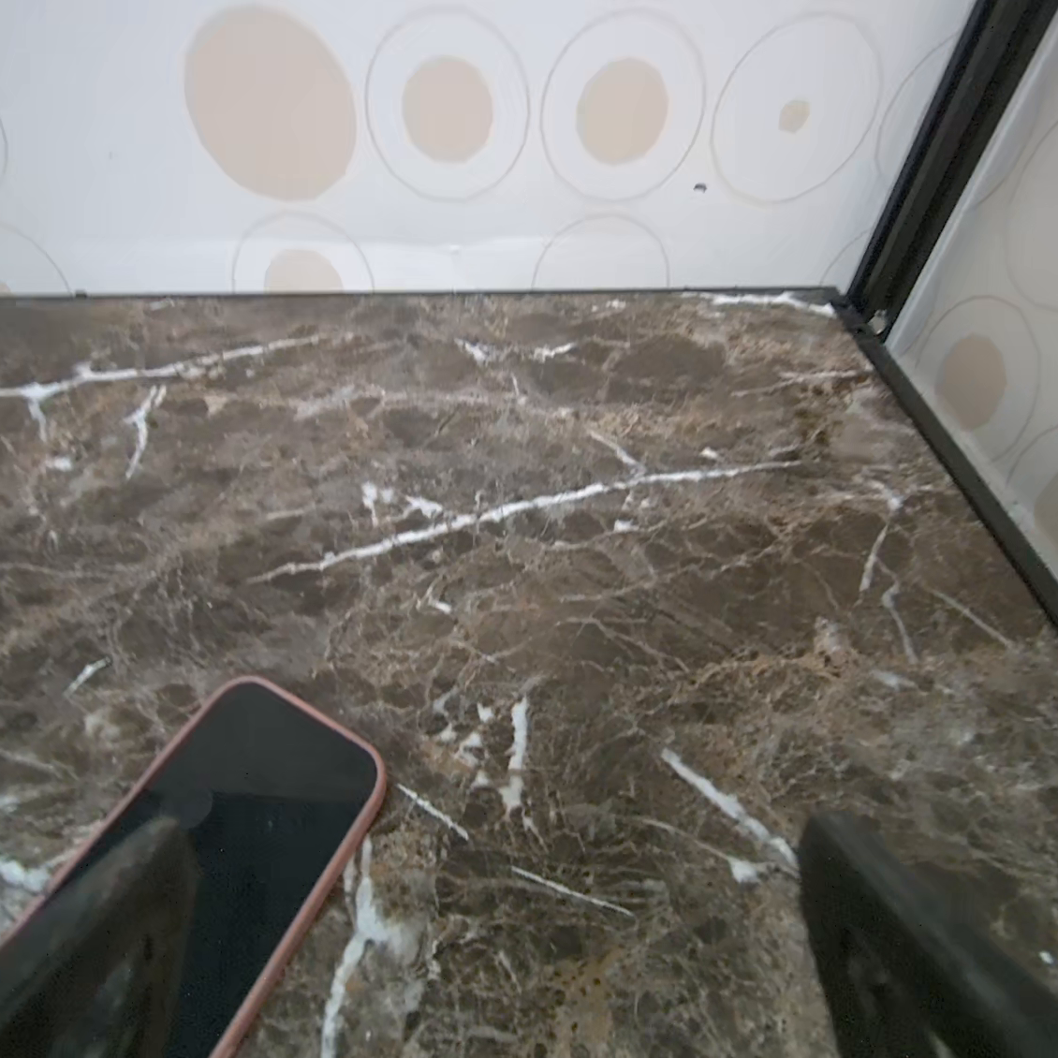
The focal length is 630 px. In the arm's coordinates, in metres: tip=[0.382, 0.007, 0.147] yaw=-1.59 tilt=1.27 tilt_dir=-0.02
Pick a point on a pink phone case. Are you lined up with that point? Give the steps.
Pink phone case: pixel (360, 826)
Where the gripper would land if it went straight down: (494, 1009)
Error right in the image ~ -0.044 m
Error up in the image ~ 0.045 m
Image right, in the arm's axes = (cos(yaw), sin(yaw)) = (cos(-1.59), sin(-1.59)) = (-0.019, -1.000)
Image up, in the arm's axes = (-sin(yaw), cos(yaw)) = (1.000, -0.019)
Move = error right * image right + error up * image up = -0.044 * (-0.019, -1.000) + 0.045 * (1.000, -0.019) = (0.046, 0.043) m
New position = tip + move = (0.382, 0.007) + (0.046, 0.043) = (0.428, 0.050) m
Distance to move = sqrt(0.046**2 + 0.043**2) = 0.063 m
Lined up (within 0.02 m)? 0.063 >= 0.02, so no
